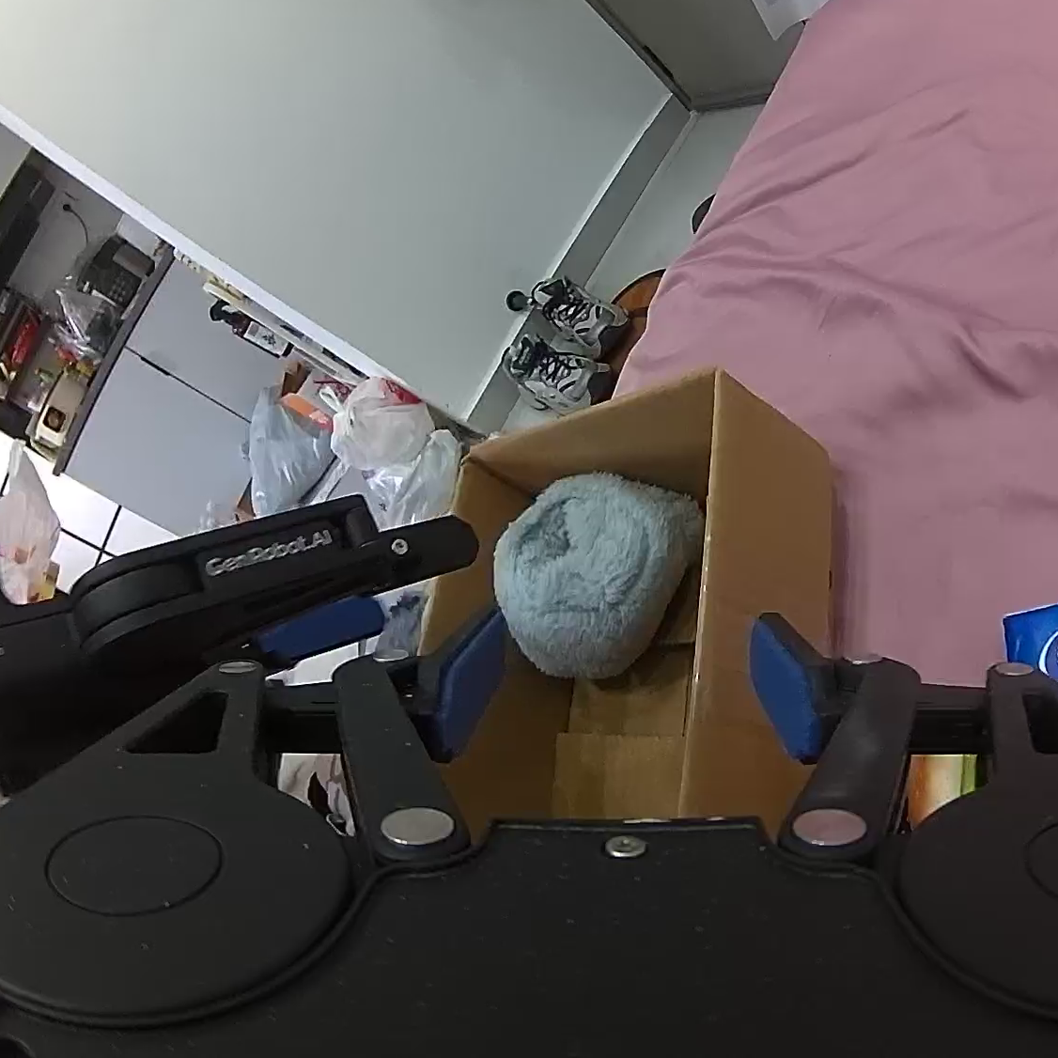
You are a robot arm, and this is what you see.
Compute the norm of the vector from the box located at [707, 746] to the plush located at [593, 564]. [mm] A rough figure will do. The distance is about 108 millimetres.
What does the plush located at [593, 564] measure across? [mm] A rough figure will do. Close to 78 millimetres.
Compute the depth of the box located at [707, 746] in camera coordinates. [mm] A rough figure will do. The box located at [707, 746] sits about 189 millimetres away.
